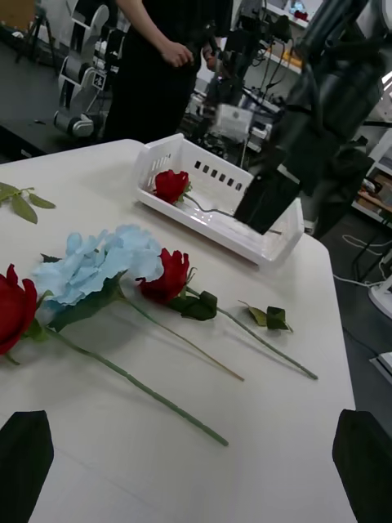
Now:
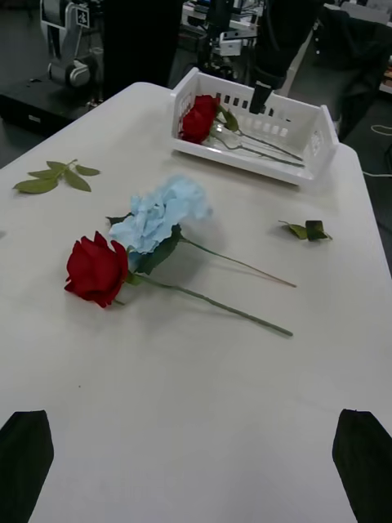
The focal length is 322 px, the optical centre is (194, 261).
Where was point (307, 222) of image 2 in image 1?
[269, 308]
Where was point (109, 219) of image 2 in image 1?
[44, 257]
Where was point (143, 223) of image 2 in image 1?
[73, 268]
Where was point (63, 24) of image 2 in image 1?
[79, 82]
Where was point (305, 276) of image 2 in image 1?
[257, 370]
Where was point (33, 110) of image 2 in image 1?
[27, 146]
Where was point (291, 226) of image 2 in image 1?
[250, 309]
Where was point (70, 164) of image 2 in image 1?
[24, 191]
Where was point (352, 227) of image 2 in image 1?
[315, 323]
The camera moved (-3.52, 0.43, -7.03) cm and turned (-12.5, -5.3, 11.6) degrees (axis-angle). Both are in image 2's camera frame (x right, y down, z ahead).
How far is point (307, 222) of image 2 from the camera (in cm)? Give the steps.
Match in image 1: (269, 308)
Lens distortion: small
With the camera's turn undone = (269, 308) rotated by (12.5, 5.3, -11.6) degrees = (302, 219)
Shift in x = 302 - 307 = -5 px, too small to triangulate
Depth by eye ≈ 60.8 cm
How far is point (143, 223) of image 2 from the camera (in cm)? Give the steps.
Match in image 1: (73, 268)
Lens distortion: small
With the camera's turn undone = (73, 268) rotated by (12.5, 5.3, -11.6) degrees = (101, 219)
Shift in x = 101 - 143 = -42 px
Pixels from centre = 101 - 194 = -93 px
Depth = (focal length · move right - pixels from centre · move ahead) / shift = (322 · (-3.52) - (-93) · (-7.03)) / (-42) = (-1133.44 - 653.79) / (-42) = -1787.23 / (-42) = 42.6 cm
